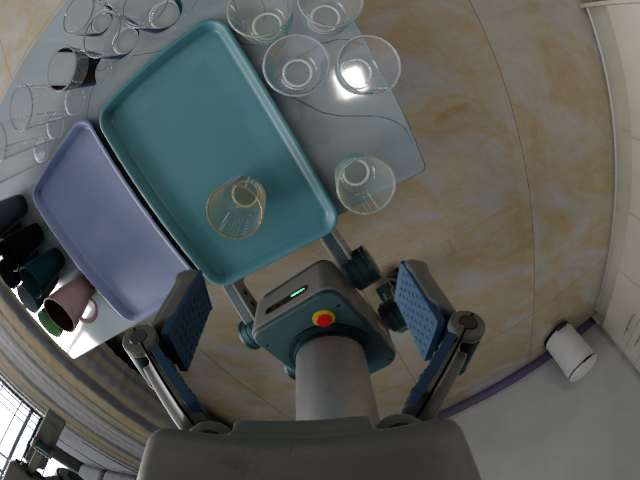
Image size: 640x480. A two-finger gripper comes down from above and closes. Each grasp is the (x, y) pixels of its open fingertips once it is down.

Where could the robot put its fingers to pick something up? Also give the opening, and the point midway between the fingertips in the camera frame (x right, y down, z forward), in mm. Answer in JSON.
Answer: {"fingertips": [[218, 177], [272, 209]], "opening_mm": 90, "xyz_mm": [-104, -65, 377]}

